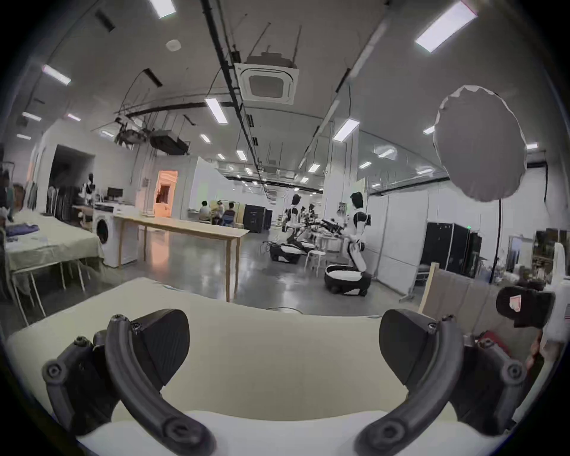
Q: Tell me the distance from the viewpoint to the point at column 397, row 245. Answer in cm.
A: Approx. 259.8 cm.
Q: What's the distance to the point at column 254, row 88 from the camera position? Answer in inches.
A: Approx. 93.3 in.
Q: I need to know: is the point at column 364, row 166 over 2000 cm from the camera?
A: No.
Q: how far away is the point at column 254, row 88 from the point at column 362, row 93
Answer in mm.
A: Approx. 3597 mm.
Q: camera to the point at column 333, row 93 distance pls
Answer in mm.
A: Approx. 4009 mm.
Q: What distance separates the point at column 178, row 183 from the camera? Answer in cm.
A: Approx. 596.9 cm.
